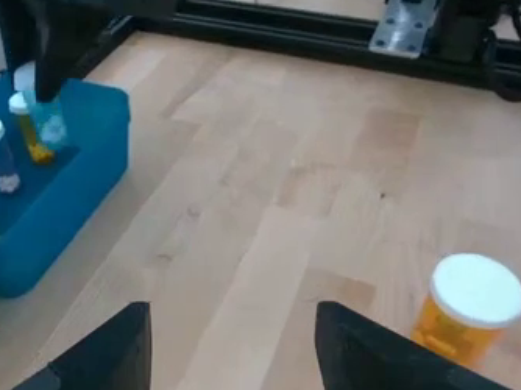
Q1. Pulling the white cap @ (478, 294) to centre it in the picture: is the leading edge its left or right side?
A1. left

Q2. Which thirds line could the white cap @ (478, 294) reach without crossing the centre of the frame: left or right?
A2. right

